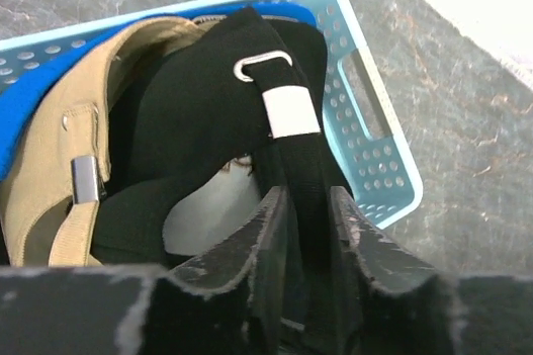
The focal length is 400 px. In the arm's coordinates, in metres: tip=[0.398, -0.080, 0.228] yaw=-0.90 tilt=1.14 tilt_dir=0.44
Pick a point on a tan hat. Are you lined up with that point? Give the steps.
Tan hat: pixel (61, 166)
Where the gripper would land if lowered straight down: (307, 195)
Gap right in the picture: about -0.089 m
Gap up in the picture: about 0.017 m
Picture right, in the arm's axes = (cos(yaw), sin(yaw)) = (cos(-0.90), sin(-0.90)) = (0.622, -0.783)
Picture up, in the arm's axes = (-sin(yaw), cos(yaw)) = (0.783, 0.622)
Move = gap right * picture right + gap up * picture up = -0.089 * (0.622, -0.783) + 0.017 * (0.783, 0.622) = (-0.042, 0.080) m
Target = tip + move = (0.398, -0.080) + (-0.042, 0.080) = (0.356, 0.000) m
Distance to move = sqrt((-0.042)^2 + 0.080^2) = 0.090 m
Lined up (within 0.02 m)? 0.090 >= 0.02, so no
